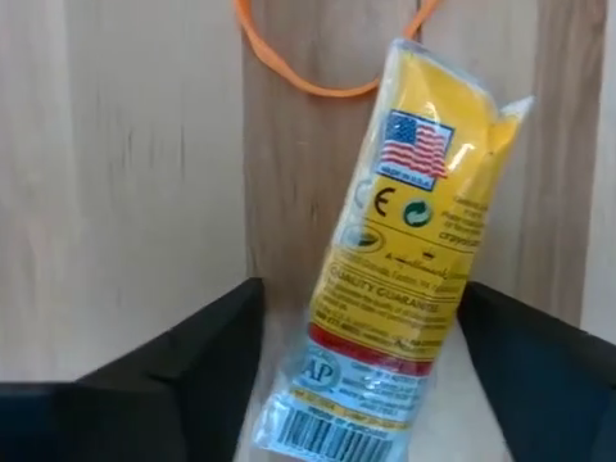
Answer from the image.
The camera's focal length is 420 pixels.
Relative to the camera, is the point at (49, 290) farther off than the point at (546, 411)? yes
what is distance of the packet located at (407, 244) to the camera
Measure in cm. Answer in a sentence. The distance between the camera and the packet located at (407, 244) comes out to 8.6 cm.
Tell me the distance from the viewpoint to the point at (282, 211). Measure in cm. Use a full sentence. From the lens, the point at (282, 211) is about 10.8 cm away.
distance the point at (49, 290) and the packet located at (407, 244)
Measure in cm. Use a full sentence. Measured point to point, the point at (49, 290) and the packet located at (407, 244) are 9.7 cm apart.
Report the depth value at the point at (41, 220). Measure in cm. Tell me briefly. The point at (41, 220) sits 11.2 cm from the camera.
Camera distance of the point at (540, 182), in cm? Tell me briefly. The point at (540, 182) sits 10.3 cm from the camera.
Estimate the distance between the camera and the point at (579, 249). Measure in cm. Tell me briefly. The point at (579, 249) sits 10.5 cm from the camera.
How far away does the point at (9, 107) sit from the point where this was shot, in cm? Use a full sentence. The point at (9, 107) appears at a camera distance of 10.8 cm.
